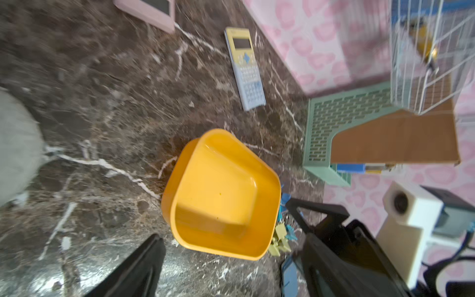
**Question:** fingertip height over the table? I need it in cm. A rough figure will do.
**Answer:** 19 cm.

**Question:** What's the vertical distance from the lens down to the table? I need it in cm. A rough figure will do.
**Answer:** 26 cm.

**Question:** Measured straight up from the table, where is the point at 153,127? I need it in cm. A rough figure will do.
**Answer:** 0 cm.

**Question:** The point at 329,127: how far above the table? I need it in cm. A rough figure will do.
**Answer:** 8 cm.

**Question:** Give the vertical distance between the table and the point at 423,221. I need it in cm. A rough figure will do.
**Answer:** 27 cm.

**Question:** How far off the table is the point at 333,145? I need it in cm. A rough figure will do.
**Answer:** 9 cm.

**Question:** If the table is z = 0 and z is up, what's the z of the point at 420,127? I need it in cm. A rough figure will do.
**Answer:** 30 cm.

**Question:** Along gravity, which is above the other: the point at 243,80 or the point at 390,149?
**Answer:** The point at 390,149.

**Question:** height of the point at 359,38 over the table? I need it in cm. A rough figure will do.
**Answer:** 19 cm.

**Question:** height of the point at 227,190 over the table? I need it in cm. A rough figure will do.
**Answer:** 0 cm.

